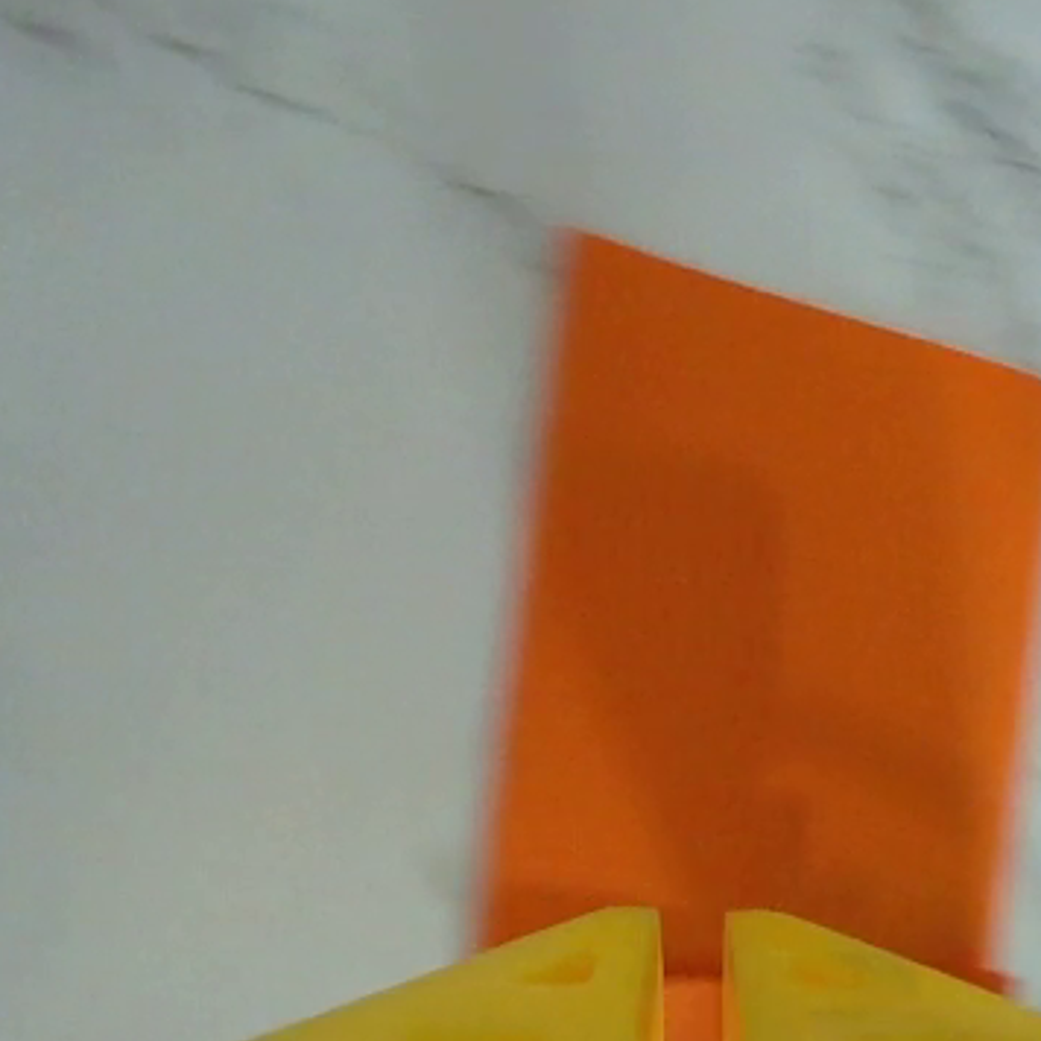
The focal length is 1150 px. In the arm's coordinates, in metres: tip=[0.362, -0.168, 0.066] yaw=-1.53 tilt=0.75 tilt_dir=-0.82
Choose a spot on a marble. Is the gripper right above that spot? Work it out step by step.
Marble: at (150, 217)
Going straight down, the gripper lands at: (433, 832)
Error right in the picture ≈ -0.031 m
Error up in the picture ≈ 0.070 m
Picture right, in the arm's axes = (cos(yaw), sin(yaw)) = (cos(-1.53), sin(-1.53)) = (0.041, -0.999)
Picture up, in the arm's axes = (-sin(yaw), cos(yaw)) = (0.999, 0.041)
Move = error right · picture right + error up · picture up = -0.031 · (0.041, -0.999) + 0.070 · (0.999, 0.041) = (0.069, 0.034) m
New position = tip + move = (0.362, -0.168) + (0.069, 0.034) = (0.431, -0.134) m
Length of the move = √(0.069² + 0.034²) = 0.077 m
Lined up (within 0.02 m)? 0.077 ≥ 0.02, so no
